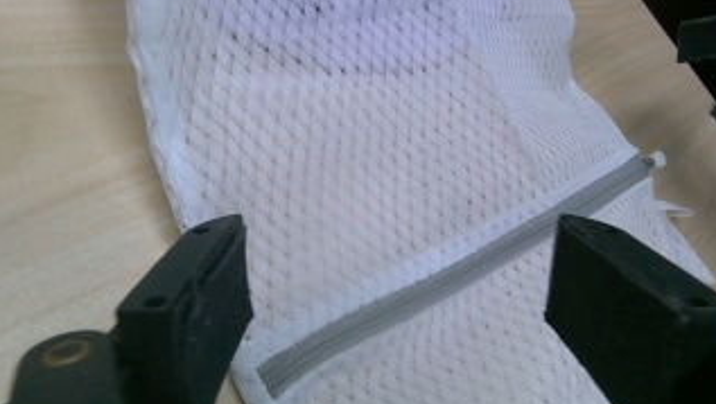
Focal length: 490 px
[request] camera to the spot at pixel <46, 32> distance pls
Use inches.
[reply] approx. 6.2 in
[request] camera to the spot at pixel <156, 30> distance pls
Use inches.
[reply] approx. 6.4 in
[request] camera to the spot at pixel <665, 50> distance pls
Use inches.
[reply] approx. 18.6 in
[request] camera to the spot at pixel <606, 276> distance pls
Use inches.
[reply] approx. 3.2 in
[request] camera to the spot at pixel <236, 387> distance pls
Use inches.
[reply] approx. 5.6 in
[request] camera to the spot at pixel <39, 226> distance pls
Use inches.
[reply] approx. 5.3 in
